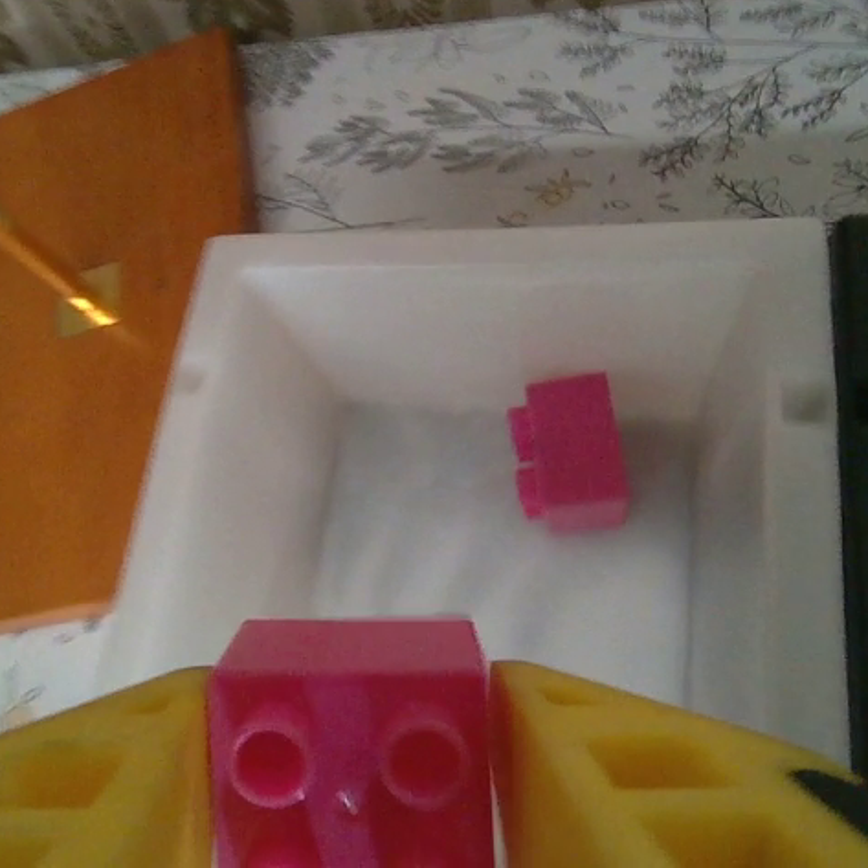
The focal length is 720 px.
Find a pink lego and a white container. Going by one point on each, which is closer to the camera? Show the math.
Pink lego: pixel (349, 731), depth ~ 7.7 cm
White container: pixel (333, 463), depth ~ 20.8 cm
Compare the depths: 7.7 < 20.8
Closer: pink lego
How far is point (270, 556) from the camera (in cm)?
17.4
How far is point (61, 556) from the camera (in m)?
0.22
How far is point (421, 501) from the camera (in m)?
0.20
